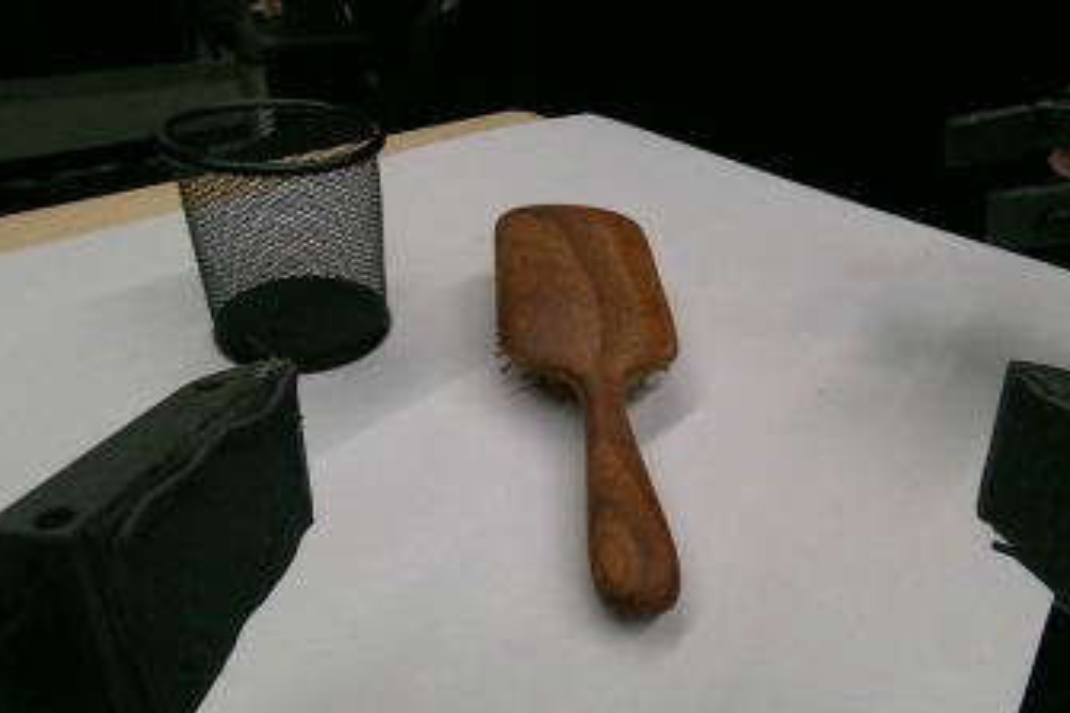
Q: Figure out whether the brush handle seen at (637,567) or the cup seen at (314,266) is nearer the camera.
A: brush handle
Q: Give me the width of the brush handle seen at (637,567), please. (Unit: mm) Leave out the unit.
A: 25
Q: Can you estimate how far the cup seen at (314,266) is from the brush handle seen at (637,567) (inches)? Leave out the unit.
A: 7.3
